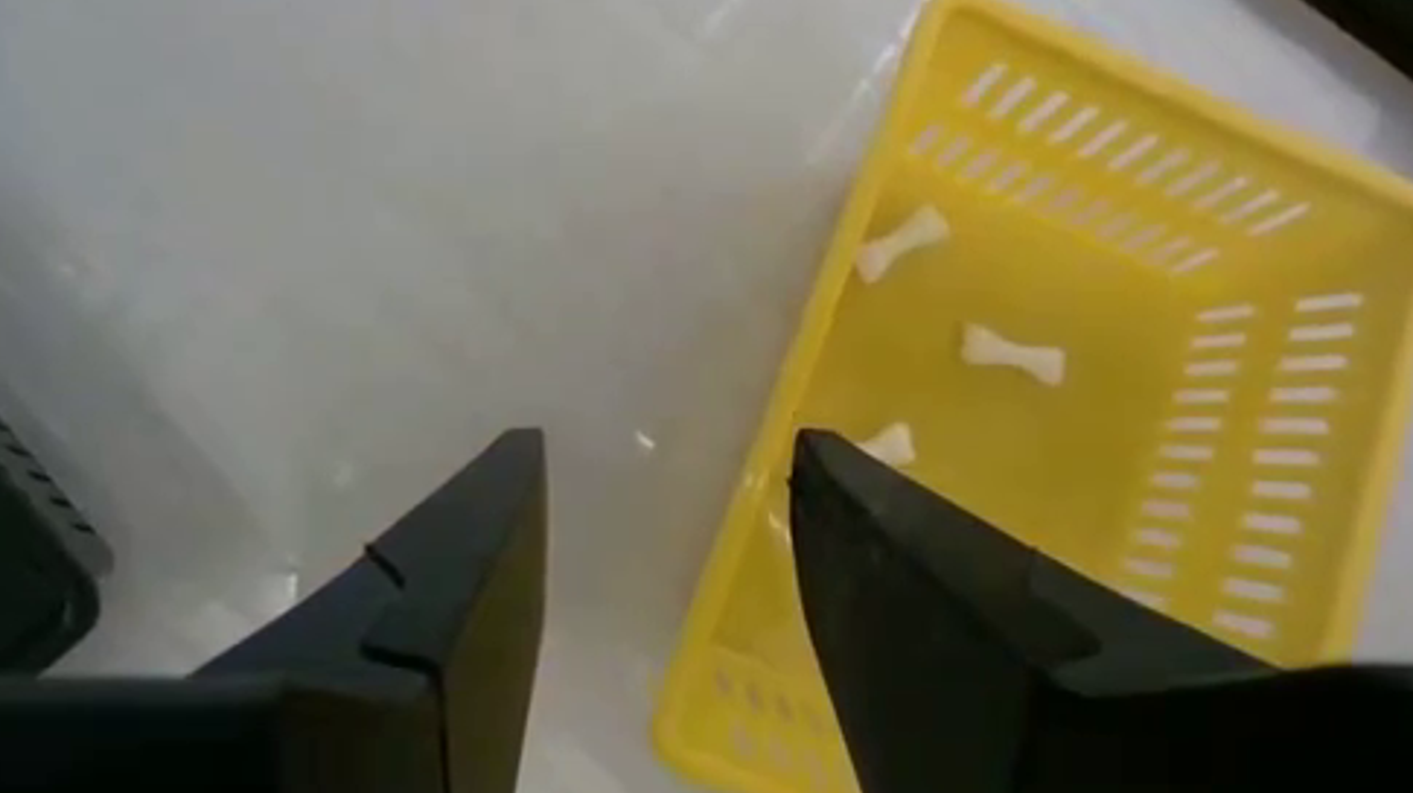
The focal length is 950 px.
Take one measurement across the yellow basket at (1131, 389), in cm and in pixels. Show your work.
True size ≈ 11.5 cm
Edge pixels: (784, 365), (1364, 587)
Size in the image = √((1364 − 784)² + (587 − 365)²) = 621 px
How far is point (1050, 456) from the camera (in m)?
0.221
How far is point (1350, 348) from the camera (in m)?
0.188
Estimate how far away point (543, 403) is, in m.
0.218
